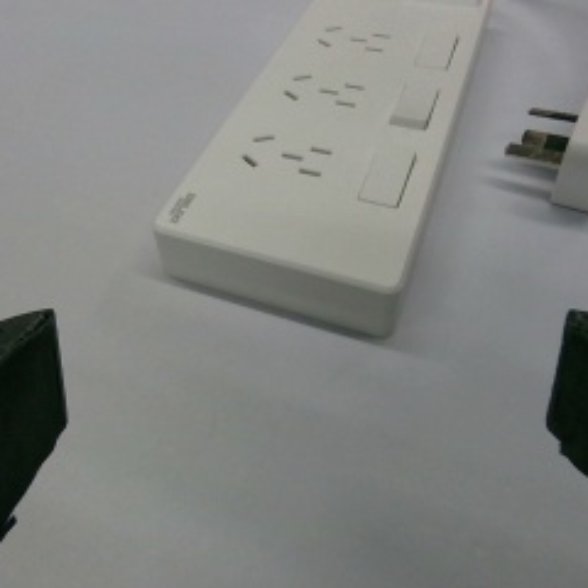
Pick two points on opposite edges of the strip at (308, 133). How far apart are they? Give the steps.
Actual span ≈ 8.4 cm
Edge pixels: (233, 111), (437, 173)
Span in the image = √((437 - 233)² + (173 - 111)²) = 213 px
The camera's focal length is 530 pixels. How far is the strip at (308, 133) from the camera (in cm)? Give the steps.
Distance = focal length × actual span / span in the image = 530 × 8.4 / 213 = 20.9 cm
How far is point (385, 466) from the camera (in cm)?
15.0
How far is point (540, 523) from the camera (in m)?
0.14
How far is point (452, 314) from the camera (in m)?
0.18
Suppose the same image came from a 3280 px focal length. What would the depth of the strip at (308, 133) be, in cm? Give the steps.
Distance = focal length × actual span / span in the image = 3280 × 8.4 / 213 = 129.4 cm
